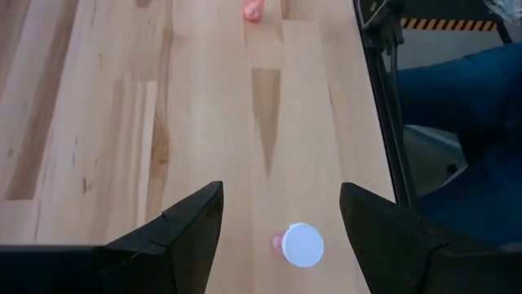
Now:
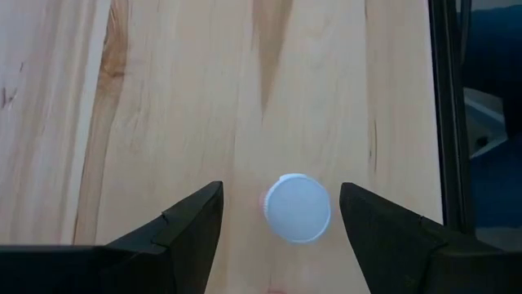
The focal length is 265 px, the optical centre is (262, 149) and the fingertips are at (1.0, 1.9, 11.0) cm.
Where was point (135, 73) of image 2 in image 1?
[176, 161]
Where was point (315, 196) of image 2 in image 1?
[315, 238]
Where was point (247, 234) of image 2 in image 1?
[267, 269]
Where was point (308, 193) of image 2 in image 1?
[311, 236]
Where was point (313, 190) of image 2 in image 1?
[313, 234]
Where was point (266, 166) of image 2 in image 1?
[276, 219]
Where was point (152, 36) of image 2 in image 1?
[186, 132]
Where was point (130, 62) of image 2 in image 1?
[171, 152]
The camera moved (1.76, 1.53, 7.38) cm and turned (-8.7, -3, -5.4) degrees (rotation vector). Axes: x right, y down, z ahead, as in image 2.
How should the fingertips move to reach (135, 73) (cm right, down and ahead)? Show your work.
Same point in image 1: (176, 161)
Lens distortion: small
Without the rotation = (176, 161) rotated by (8.7, 3, 5.4) degrees = (192, 113)
Shift in x = 192 - 135 = 57 px
Pixels from centre = 192 - 262 = -70 px
Depth = (focal length * move right - pixels from centre * move ahead) / shift = (265 * 1.76 - (-70) * 7.38) / 57 = (466.4 - (-516.6)) / 57 = 983 / 57 = 17.2 cm
Right of the camera = (x - centre x) * depth / focal length = (135 - 262) * 17.2 / 265 = -8.2 cm
Down from the camera = (y - centre y) * depth / focal length = (73 - 149) * 17.2 / 265 = -4.9 cm
From the fingertips = (right, down, depth) - fingertips = (-8.2, -4.9, 17.2) - (1.0, 1.9, 11.0) = (-9.2, -6.8, 6.2) cm
Between the fingers? no
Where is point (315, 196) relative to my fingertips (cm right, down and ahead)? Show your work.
Same point in image 1: (315, 238)
Lens distortion: small
Without the rotation = (315, 238) rotated by (8.7, 3, 5.4) degrees = (321, 201)
Shift in x = 321 - 315 = 6 px, too small to triangulate
Estimated depth: about 10.8 cm
Right of the camera = (x - centre x) * depth / focal length = (315 - 262) * 10.8 / 265 = 2.2 cm
Down from the camera = (y - centre y) * depth / focal length = (196 - 149) * 10.8 / 265 = 1.9 cm
From the fingertips = (right, down, depth) - fingertips = (2.2, 1.9, 10.8) - (1.0, 1.9, 11.0) = (1.2, 0.0, -0.2) cm
Between the fingers? yes
